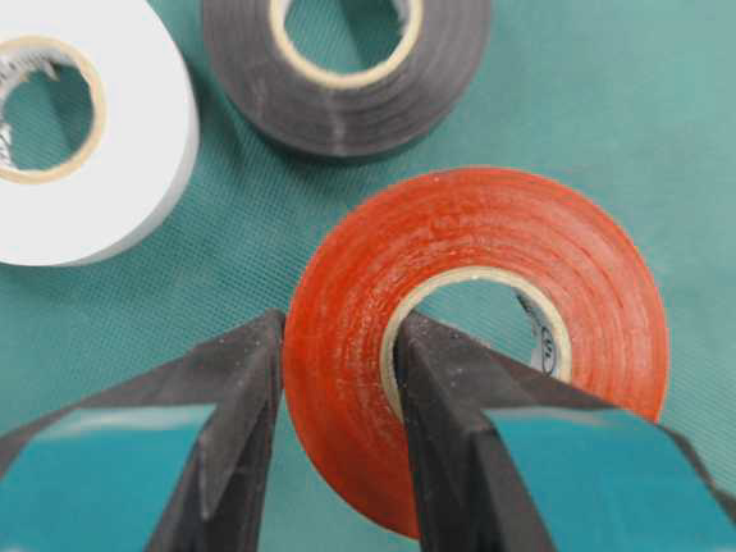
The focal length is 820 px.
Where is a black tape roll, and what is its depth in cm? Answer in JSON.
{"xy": [321, 112], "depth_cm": 19.9}
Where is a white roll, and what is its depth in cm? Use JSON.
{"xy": [77, 211], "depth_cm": 20.0}
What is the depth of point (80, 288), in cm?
21.9
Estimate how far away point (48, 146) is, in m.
0.22
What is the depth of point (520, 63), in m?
0.22
